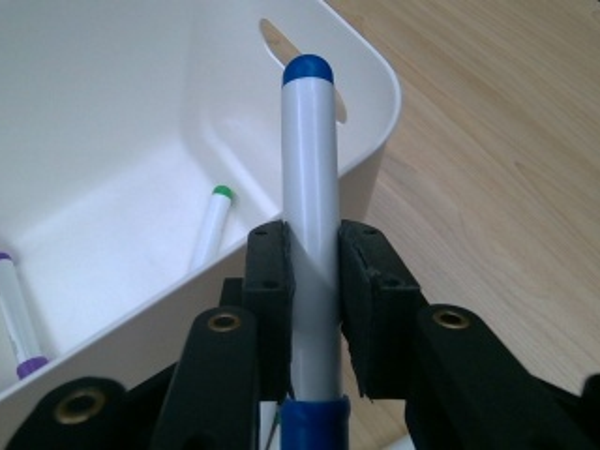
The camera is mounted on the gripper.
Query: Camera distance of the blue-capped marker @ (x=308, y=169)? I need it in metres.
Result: 0.097 m.
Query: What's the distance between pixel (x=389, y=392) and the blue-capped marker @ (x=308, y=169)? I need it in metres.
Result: 0.051 m.
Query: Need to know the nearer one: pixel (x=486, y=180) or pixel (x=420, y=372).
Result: Pixel (x=420, y=372).
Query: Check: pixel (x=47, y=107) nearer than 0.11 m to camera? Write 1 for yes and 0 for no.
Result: 0
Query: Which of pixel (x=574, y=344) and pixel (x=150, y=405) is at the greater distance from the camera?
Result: Pixel (x=574, y=344).
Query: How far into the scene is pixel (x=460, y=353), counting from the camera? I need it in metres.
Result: 0.064 m.
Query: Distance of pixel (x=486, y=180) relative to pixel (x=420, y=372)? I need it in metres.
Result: 0.265 m.
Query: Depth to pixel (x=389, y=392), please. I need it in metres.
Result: 0.079 m.
